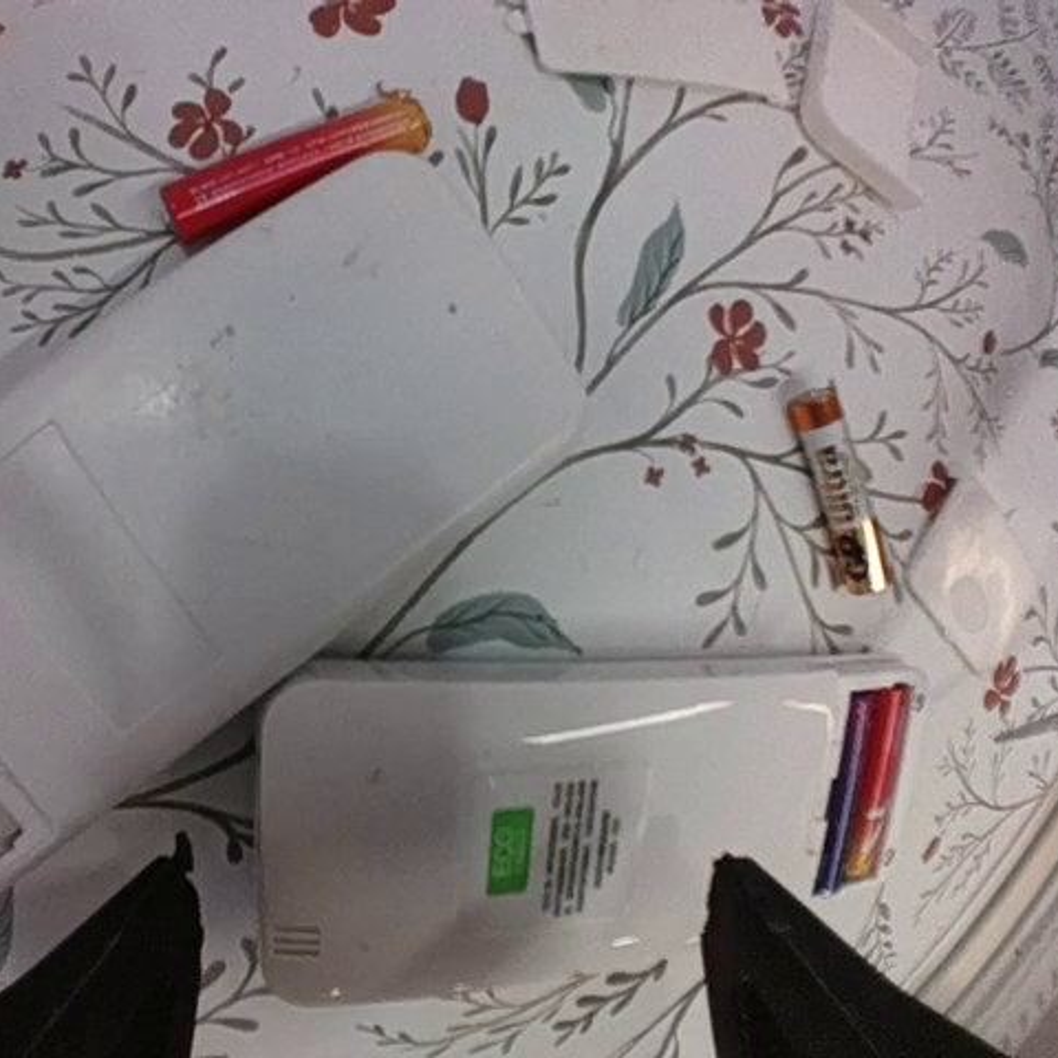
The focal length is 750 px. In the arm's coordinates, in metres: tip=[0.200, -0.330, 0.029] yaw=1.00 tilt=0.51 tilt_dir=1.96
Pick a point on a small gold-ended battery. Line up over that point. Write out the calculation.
Small gold-ended battery: at (816, 413)
Going straight down, the gripper lands at: (434, 870)
Gap right in the image ≈ 0.080 m
Gap up in the image ≈ 0.070 m
Image right, in the arm's axes = (cos(yaw), sin(yaw)) = (cos(1.00), sin(1.00)) = (0.540, 0.841)
Image up, in the arm's axes = (-sin(yaw), cos(yaw)) = (-0.841, 0.540)
Move = gap right × image right + gap up × image up = 0.080 × (0.540, 0.841) + 0.070 × (-0.841, 0.540) = (-0.016, 0.105) m
New position = tip + move = (0.200, -0.330) + (-0.016, 0.105) = (0.184, -0.225) m
Distance to move = √((-0.016)² + 0.105²) = 0.106 m
Lined up to begin with (within 0.02 m)? 0.106 ≥ 0.02, so no
